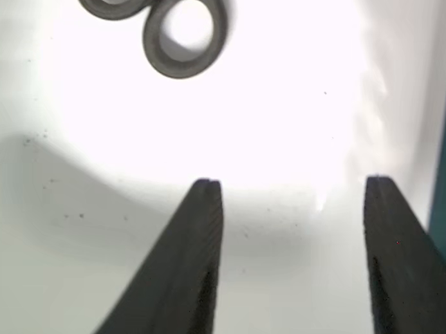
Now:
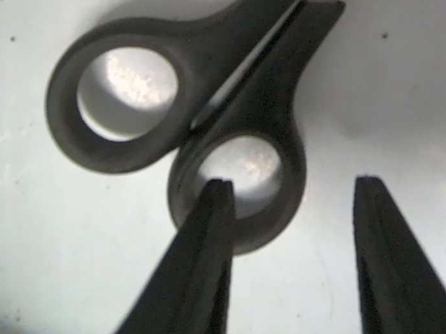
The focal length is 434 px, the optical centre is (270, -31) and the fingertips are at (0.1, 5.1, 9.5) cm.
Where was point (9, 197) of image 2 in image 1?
[45, 48]
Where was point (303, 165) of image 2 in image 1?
[226, 21]
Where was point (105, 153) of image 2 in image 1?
[104, 8]
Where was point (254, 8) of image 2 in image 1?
out of view
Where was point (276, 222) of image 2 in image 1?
[207, 56]
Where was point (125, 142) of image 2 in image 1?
[117, 4]
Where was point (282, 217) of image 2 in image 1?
[211, 53]
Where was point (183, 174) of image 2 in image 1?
[153, 22]
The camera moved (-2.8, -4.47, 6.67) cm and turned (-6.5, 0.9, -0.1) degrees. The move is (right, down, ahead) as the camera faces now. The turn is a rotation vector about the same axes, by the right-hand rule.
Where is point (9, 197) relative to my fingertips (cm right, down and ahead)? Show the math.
In image 1: (45, 48)
Lens distortion: small
With the camera's turn undone = (45, 48) rotated by (6.5, -0.9, 0.1) degrees = (39, -2)
Shift in y = -2 − 197 = -199 px
Pixels from centre = -2 − (-31) = 29 px
Depth = (focal length × move down − pixels from centre × move ahead) ÷ shift = (434 × (-4.47) − 29 × 6.67) ÷ (-199) = (-1939.98 − 193.43) ÷ (-199) = -2133.41 ÷ (-199) = 10.7 cm
Right of the camera ≈ -6.5 cm
Down from the camera ≈ 5.3 cm
From the fingertips = (right, down, depth) − fingertips = (-6.5, 5.3, 10.7) − (0.1, 5.1, 9.5) = (-6.6, 0.2, 1.2) cm
Between the fingers? no
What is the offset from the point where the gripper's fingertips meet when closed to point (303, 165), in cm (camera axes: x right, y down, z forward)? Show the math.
In image 1: (226, 21)
Lens distortion: small
With the camera's turn undone = (226, 21) rotated by (6.5, -0.9, 0.1) degrees = (219, -29)
Shift in y = -29 − 165 = -194 px
Pixels from centre = -29 − (-31) = 2 px
Depth = (focal length × move down − pixels from centre × move ahead) ÷ shift = (434 × (-4.47) − 2 × 6.67) ÷ (-194) = (-1939.98 − 13.34) ÷ (-194) = -1953.32 ÷ (-194) = 10.1 cm
Right of the camera ≈ 0.8 cm
Down from the camera ≈ 4.3 cm
From the fingertips = (right, down, depth) − fingertips = (0.8, 4.3, 10.1) − (0.1, 5.1, 9.5) = (0.7, -0.8, 0.6) cm
Between the fingers? maybe
